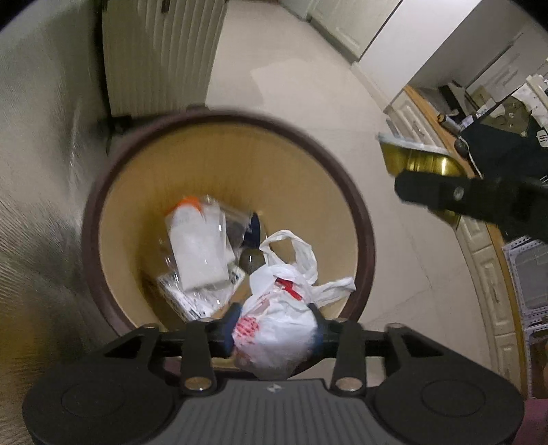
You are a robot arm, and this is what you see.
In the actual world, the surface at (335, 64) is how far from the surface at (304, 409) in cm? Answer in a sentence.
I get 191.0cm.
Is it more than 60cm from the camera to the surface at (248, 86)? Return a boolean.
true
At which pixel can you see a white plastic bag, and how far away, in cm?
(274, 328), 11.0cm
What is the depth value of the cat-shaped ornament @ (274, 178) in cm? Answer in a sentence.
I can't spot any cat-shaped ornament.
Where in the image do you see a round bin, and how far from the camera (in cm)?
(102, 212), 16.5cm
